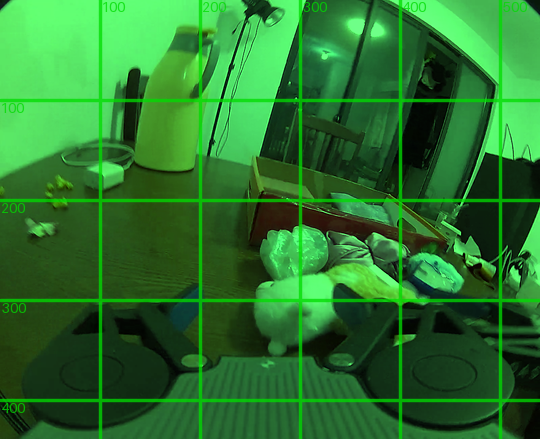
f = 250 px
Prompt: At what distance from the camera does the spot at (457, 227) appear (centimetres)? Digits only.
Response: 67.9

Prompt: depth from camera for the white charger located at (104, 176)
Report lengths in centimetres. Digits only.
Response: 31.7

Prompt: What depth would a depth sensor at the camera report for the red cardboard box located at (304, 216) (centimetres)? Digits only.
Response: 29.8

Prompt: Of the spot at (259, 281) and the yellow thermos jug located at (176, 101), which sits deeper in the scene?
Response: yellow thermos jug located at (176, 101)

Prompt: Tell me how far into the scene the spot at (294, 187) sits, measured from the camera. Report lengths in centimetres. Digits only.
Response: 48.1

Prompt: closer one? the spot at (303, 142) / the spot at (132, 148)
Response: spot at (132, 148)

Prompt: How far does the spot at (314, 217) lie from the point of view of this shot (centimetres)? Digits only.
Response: 30.0

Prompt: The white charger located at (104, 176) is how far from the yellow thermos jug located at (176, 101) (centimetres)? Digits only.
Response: 19.8

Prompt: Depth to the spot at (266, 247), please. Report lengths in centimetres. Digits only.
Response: 24.5

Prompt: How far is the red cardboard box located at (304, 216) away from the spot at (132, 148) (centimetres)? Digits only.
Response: 51.4

